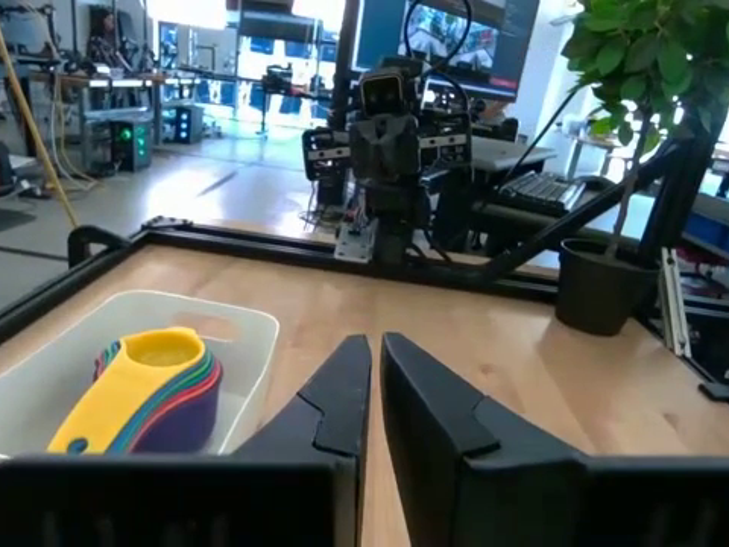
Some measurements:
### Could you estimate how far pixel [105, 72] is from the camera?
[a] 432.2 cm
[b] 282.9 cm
a

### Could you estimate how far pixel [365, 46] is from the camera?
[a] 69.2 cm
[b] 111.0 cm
b

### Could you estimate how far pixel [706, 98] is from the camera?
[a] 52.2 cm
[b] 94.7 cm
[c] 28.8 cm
a

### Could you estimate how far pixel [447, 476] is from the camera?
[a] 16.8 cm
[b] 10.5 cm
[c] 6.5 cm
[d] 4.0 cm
c

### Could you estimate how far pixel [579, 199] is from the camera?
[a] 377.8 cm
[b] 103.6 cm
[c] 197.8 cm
b

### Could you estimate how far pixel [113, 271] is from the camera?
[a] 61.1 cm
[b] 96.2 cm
a

